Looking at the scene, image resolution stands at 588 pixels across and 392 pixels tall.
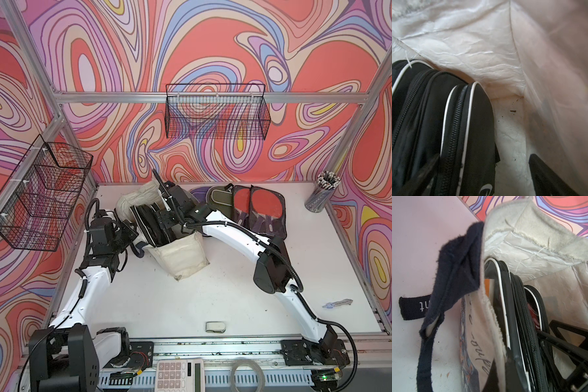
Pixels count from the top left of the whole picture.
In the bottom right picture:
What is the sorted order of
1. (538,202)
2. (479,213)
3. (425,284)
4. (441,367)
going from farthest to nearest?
(479,213) → (538,202) → (425,284) → (441,367)

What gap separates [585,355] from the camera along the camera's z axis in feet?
0.37

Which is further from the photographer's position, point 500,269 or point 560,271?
point 560,271

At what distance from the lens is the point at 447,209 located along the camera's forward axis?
0.32m

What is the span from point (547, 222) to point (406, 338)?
0.816ft

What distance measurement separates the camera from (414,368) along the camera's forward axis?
0.621 feet

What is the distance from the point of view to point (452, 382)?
21.5 cm

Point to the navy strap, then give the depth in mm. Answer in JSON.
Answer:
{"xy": [415, 308], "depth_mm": 208}

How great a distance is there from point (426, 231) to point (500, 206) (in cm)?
25.1

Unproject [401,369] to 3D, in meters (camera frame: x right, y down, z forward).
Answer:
(-0.133, 0.106, 0.181)

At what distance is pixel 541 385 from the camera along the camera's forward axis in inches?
4.83

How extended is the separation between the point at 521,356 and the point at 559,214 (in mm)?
425

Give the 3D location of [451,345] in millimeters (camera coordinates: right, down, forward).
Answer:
(-76, 97, 232)

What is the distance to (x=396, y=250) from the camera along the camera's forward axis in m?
0.22

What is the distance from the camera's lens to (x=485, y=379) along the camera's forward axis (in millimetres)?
106

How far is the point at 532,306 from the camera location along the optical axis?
169mm

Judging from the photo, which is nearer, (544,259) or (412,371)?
(544,259)

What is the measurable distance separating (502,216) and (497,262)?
1.95 inches
